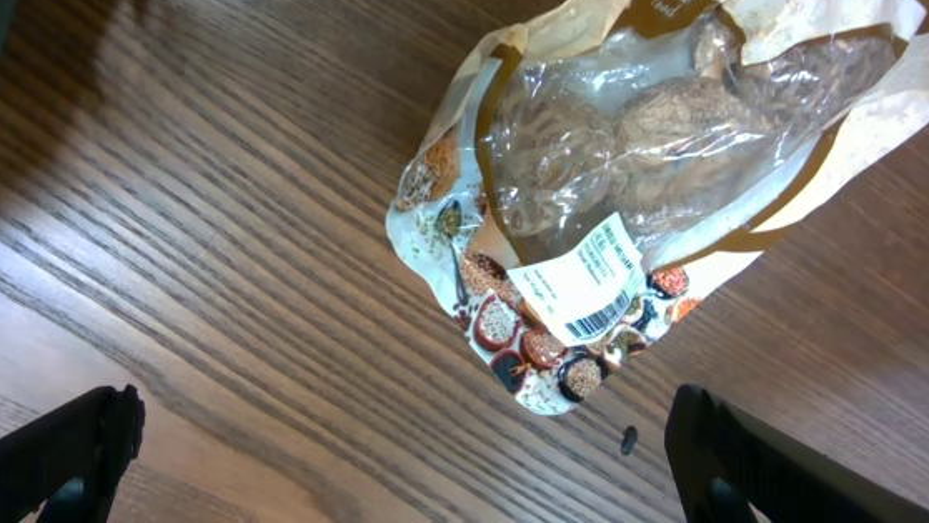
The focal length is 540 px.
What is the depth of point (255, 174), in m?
0.185
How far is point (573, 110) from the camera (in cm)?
14.8
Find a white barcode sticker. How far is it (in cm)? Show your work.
Location: (581, 287)
Endpoints: (539, 312), (639, 257)
Apparent size = sqrt((639 - 539)**2 + (312 - 257)**2) = 114 px
Physical size ~ 3.6 cm
Distance = focal length * physical size / apparent size = 540 * 3.6 / 114 = 17.1 cm
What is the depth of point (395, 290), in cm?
19.8
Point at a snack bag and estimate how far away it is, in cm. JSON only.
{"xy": [661, 117], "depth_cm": 15.0}
